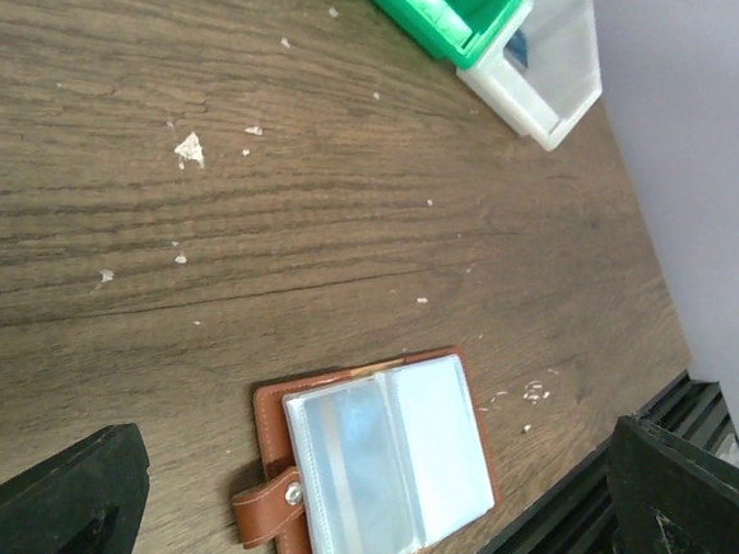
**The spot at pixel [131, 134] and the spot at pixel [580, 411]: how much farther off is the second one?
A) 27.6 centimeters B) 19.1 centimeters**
B

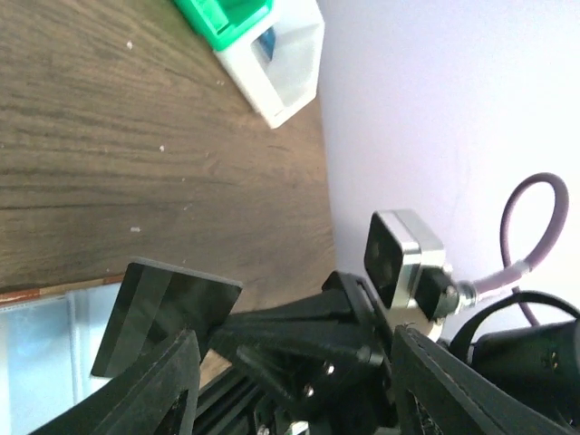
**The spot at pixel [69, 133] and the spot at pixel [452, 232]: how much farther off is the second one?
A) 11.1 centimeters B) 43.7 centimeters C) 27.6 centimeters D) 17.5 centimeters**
B

